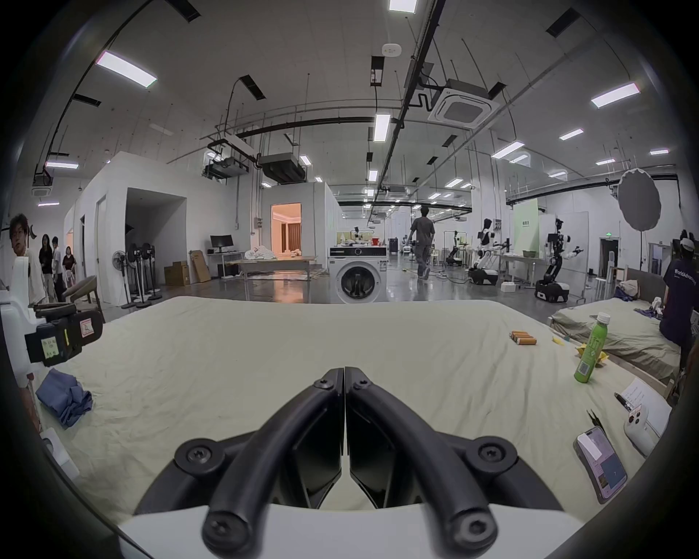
### Looking at this photo, what's the depth of the spot at 366,295? Reply in plain English.
The depth is 2.20 meters.

### Which is closer to where the photo was taken from, the spot at 371,244 or the spot at 310,236? Reply in plain English.
I'd say the spot at 371,244.

### Camera-to-spot at 232,277 range? Reply in plain English.
Somewhere near 5.49 meters.

